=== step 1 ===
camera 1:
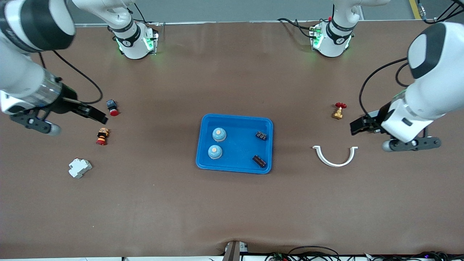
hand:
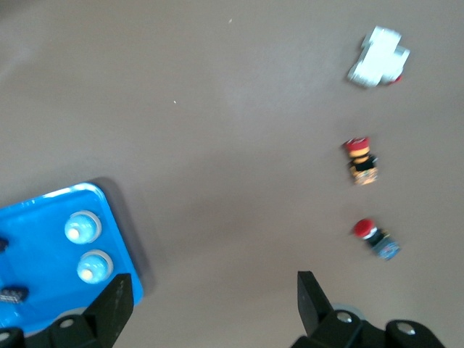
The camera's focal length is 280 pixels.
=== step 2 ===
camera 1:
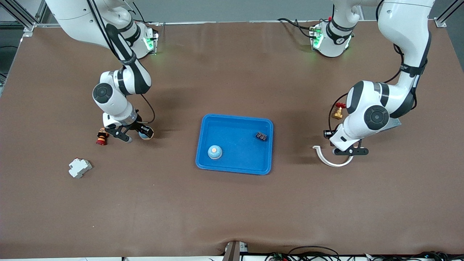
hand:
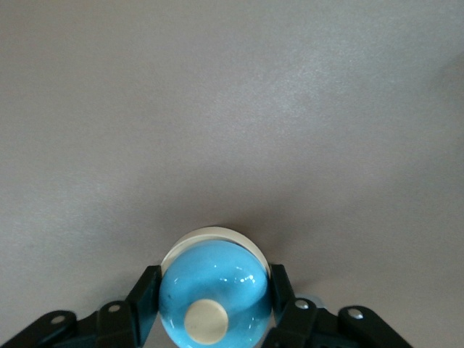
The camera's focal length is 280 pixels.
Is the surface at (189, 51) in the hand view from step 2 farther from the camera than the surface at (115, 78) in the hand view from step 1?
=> no
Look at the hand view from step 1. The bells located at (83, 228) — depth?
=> 52.6 centimeters
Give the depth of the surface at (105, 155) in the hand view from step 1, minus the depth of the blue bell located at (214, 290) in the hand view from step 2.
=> 40.5 centimeters
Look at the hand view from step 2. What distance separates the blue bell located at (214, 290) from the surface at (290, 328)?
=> 4.4 centimeters
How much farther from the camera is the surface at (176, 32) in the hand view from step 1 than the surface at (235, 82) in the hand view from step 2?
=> 32.7 centimeters
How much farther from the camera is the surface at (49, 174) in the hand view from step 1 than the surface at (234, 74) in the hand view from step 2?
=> 39.3 centimeters
